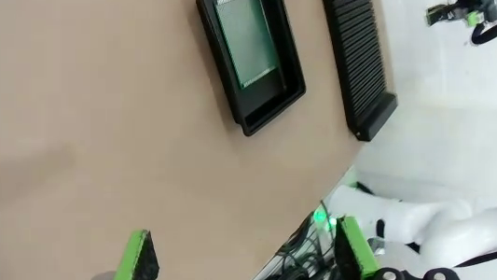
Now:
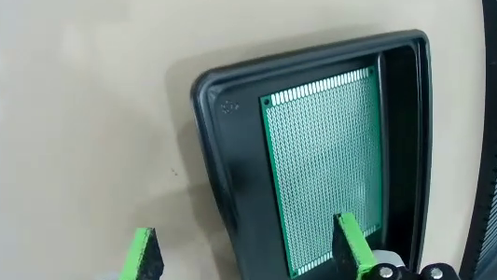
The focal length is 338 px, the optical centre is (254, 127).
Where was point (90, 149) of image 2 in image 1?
[160, 23]
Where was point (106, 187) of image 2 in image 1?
[166, 38]
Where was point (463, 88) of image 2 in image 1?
out of view
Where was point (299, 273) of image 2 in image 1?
[245, 86]
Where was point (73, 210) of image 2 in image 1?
[154, 49]
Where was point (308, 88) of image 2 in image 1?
out of view
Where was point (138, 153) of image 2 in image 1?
[176, 24]
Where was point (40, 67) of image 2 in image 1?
out of view
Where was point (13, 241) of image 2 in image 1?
[130, 67]
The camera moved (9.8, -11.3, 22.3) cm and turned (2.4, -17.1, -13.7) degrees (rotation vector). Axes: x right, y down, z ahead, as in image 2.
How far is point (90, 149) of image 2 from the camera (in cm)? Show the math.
In image 1: (160, 23)
Lens distortion: too large to triangulate
Depth by eye ≈ 12.9 cm
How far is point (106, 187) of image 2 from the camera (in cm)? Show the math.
In image 1: (166, 38)
Lens distortion: too large to triangulate
Depth by eye ≈ 13.5 cm
